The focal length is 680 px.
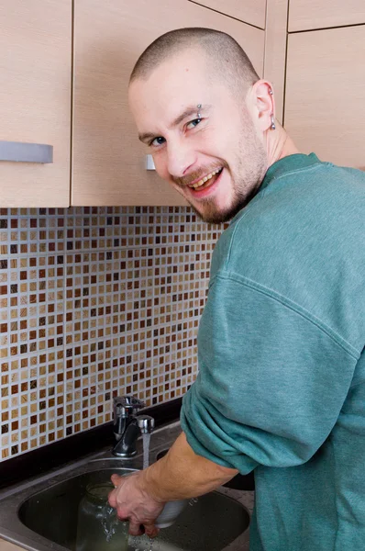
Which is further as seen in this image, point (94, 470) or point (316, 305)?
point (94, 470)

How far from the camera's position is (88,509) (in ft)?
5.01

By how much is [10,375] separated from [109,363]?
31 centimetres

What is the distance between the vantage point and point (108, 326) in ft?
5.55

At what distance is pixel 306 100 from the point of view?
1520 millimetres

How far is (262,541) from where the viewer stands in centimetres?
104

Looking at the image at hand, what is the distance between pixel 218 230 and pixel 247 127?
3.16ft

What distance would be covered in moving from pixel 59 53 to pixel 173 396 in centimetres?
114

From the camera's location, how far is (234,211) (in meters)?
1.13

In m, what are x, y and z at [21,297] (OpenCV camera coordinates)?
(-0.34, 0.05, 1.46)

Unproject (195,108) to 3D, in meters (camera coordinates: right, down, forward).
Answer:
(0.02, -0.26, 1.05)

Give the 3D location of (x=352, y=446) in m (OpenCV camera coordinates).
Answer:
(0.23, 0.23, 0.93)

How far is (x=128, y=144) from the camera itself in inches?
46.8

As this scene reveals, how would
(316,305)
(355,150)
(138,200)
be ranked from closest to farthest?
(316,305) < (138,200) < (355,150)

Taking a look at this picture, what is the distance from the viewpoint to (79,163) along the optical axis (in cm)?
109

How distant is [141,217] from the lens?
1.75 m

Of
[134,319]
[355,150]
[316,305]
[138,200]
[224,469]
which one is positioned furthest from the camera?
[134,319]

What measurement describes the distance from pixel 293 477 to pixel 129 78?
2.31 feet

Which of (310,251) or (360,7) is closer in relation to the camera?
(310,251)

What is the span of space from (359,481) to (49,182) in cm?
62

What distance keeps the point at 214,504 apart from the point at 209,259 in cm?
74

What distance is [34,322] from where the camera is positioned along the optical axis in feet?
4.91

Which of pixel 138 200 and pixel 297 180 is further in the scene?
pixel 138 200
